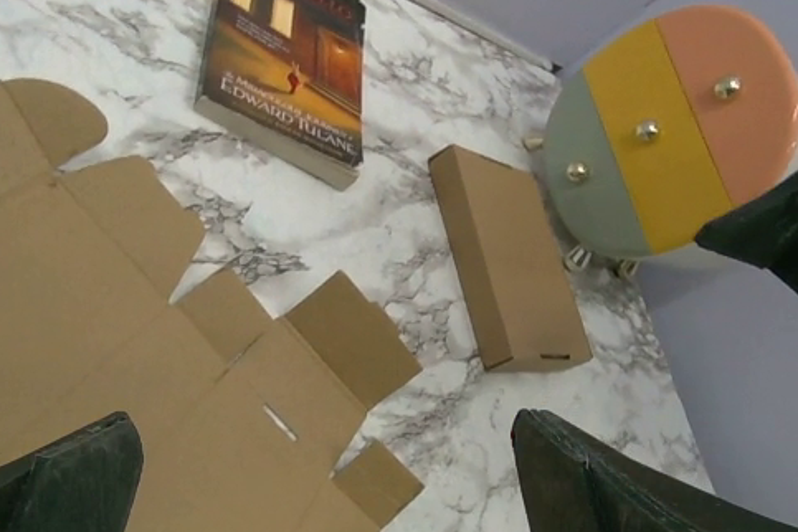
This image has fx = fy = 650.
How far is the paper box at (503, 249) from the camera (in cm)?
59.0
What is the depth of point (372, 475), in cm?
39.9
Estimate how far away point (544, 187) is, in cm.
74.1
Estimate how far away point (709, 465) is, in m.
0.825
